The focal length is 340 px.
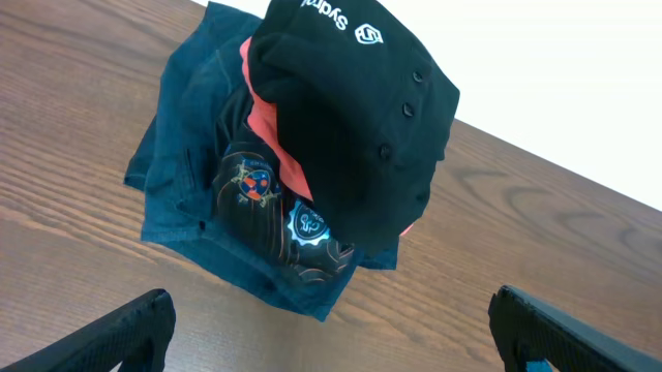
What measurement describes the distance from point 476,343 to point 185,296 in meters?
0.356

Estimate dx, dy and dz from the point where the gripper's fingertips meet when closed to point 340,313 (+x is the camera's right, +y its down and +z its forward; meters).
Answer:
(0.009, 0.113, 0.292)

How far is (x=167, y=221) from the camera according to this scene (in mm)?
319

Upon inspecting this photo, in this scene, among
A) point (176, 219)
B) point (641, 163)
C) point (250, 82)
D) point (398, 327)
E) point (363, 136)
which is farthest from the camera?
point (641, 163)

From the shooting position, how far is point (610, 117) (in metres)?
0.462

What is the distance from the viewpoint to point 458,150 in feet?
1.741

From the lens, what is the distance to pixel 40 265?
0.317 metres

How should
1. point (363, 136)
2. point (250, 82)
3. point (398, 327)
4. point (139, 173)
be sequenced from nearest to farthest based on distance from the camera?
point (363, 136) < point (250, 82) < point (139, 173) < point (398, 327)

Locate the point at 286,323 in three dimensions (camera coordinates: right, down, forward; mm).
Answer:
(-52, 150, 366)

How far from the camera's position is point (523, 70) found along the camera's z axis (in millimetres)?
432

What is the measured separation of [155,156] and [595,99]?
545 mm

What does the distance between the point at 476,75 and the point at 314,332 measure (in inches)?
15.40

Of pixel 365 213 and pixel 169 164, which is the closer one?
pixel 365 213

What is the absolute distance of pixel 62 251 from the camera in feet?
1.071

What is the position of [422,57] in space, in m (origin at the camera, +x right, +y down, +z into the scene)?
(0.078, -0.114, 0.294)

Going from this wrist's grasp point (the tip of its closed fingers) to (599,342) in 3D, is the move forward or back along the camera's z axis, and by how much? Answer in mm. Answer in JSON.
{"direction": "back", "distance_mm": 30}

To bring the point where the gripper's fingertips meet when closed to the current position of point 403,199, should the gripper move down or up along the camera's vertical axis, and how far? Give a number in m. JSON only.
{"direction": "up", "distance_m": 0.022}

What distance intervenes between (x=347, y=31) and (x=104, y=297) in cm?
33.4

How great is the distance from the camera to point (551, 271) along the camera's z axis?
50.5 centimetres

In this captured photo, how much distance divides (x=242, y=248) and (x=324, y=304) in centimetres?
10.7

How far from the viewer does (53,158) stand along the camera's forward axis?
35.2 cm

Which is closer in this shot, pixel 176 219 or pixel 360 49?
pixel 360 49

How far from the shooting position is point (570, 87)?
0.436 metres

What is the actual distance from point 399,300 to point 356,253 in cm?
9.5

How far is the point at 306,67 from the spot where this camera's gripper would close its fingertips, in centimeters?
20.8

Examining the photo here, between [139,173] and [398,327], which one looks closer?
[139,173]

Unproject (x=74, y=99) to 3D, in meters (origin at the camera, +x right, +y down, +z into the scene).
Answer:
(-0.296, -0.099, 0.380)
